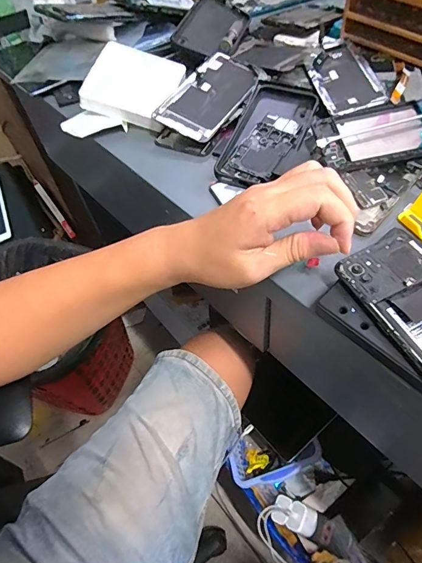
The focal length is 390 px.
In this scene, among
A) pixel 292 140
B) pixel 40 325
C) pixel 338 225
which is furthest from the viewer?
pixel 292 140

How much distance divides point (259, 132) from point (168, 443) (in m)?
0.371

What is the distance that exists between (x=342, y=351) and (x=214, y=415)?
30.3 cm

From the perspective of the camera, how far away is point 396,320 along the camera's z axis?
27.5 cm

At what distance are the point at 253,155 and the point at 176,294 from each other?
27.31 inches

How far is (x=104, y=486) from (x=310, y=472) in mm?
425

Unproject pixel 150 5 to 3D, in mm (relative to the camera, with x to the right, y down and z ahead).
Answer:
(-82, -377, 549)

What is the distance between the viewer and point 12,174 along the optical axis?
1.217m

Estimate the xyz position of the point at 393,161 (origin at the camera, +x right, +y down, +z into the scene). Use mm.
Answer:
(184, -120, 389)

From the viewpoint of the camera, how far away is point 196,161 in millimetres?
442

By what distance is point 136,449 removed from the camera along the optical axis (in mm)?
452

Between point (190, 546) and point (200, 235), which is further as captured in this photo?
point (190, 546)

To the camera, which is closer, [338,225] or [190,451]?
[338,225]

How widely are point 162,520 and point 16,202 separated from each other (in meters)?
1.050

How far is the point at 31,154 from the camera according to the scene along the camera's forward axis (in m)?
1.120

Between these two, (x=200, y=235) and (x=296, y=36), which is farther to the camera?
(x=296, y=36)

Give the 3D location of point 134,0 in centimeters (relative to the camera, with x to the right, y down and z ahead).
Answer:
(-10.3, -37.9, 54.5)

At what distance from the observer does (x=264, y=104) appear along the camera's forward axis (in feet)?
1.473

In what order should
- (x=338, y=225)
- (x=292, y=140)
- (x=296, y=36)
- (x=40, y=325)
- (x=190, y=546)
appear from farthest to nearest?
(x=296, y=36) > (x=190, y=546) > (x=292, y=140) > (x=40, y=325) > (x=338, y=225)

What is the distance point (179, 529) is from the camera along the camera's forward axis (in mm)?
441

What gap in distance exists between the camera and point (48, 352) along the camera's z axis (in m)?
0.372

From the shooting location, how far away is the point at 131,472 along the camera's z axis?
43.9 centimetres

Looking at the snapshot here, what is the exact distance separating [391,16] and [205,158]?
28.3cm
